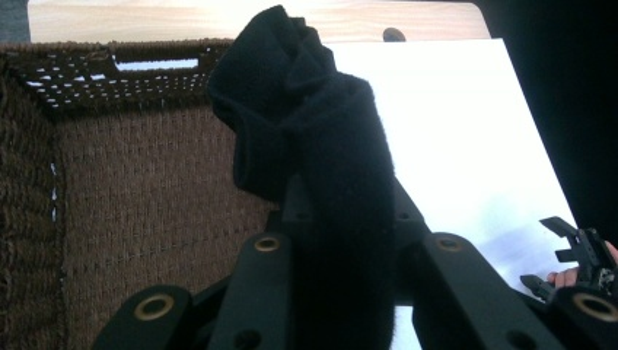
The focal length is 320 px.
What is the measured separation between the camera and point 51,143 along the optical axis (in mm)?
346

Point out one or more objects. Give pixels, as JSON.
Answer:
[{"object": "cloth", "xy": [321, 146]}]

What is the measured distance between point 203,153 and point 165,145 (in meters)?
0.05

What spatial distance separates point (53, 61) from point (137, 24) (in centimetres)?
19.0

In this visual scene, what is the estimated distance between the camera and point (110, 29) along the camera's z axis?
1.408 feet

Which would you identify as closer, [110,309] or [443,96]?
[110,309]

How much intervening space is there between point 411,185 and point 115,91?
0.42m

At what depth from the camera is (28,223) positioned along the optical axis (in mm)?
283

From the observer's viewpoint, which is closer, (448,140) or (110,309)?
(110,309)

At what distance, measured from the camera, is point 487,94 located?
0.60 metres

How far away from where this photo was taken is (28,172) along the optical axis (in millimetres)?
292

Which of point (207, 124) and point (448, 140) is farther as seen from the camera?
point (448, 140)

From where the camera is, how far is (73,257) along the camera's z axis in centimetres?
33.9

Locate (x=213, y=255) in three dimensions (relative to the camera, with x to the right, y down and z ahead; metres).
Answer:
(-0.115, 0.097, 0.380)

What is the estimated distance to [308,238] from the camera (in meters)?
0.08

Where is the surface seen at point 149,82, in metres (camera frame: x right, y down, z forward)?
(-0.183, -0.107, 0.361)

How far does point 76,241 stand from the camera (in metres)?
0.34

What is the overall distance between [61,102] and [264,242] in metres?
0.39
